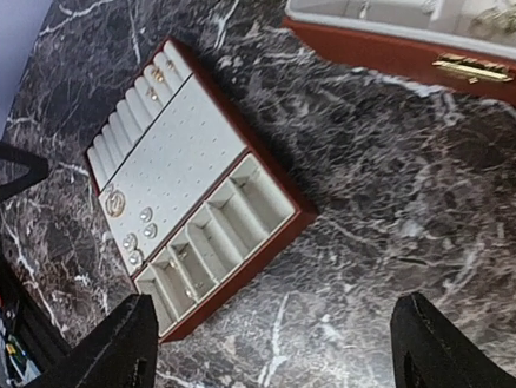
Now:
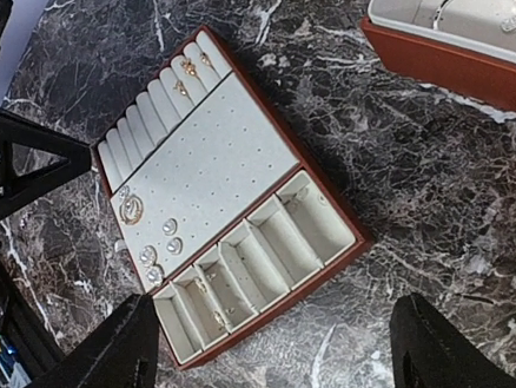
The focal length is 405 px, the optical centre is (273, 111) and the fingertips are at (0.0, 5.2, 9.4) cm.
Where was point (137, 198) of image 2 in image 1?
[119, 193]
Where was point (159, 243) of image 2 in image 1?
[139, 230]
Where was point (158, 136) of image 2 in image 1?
[135, 137]
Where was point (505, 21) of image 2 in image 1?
[425, 3]
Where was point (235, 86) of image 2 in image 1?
[194, 86]
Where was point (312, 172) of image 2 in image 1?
[258, 155]
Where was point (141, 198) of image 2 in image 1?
[123, 193]
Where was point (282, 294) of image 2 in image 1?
[237, 264]
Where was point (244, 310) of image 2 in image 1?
[210, 283]
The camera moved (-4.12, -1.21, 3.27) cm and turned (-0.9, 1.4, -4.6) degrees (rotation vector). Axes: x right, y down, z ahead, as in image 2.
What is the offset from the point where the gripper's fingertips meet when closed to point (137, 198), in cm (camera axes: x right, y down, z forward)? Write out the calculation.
Match in image 1: (119, 193)
Lens distortion: too large to triangulate
Estimated depth ≈ 29.3 cm
Right of the camera ≈ -10.4 cm
Down from the camera ≈ 6.6 cm
From the fingertips = (right, down, depth) − fingertips = (-10.4, 6.6, 29.3) − (0.0, 5.2, 9.4) = (-10.4, 1.4, 19.9) cm
Between the fingers? no
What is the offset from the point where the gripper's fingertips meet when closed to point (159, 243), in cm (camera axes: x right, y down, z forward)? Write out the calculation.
Match in image 1: (139, 230)
Lens distortion: too large to triangulate
Estimated depth ≈ 26.9 cm
Right of the camera ≈ -8.0 cm
Down from the camera ≈ 9.3 cm
From the fingertips = (right, down, depth) − fingertips = (-8.0, 9.3, 26.9) − (0.0, 5.2, 9.4) = (-8.0, 4.1, 17.5) cm
Between the fingers? no
